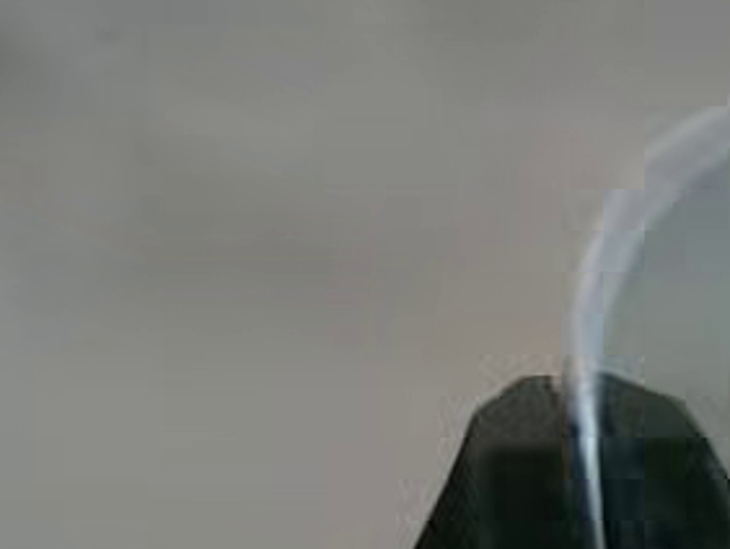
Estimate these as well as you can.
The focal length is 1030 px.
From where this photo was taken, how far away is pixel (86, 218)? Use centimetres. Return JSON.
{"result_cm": 17.5}
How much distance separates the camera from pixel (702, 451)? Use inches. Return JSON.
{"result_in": 3.0}
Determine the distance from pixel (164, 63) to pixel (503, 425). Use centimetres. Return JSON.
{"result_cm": 12.6}
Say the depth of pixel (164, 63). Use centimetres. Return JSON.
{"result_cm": 18.7}
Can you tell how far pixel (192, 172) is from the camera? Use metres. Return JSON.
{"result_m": 0.182}
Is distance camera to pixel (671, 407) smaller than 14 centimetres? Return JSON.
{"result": true}
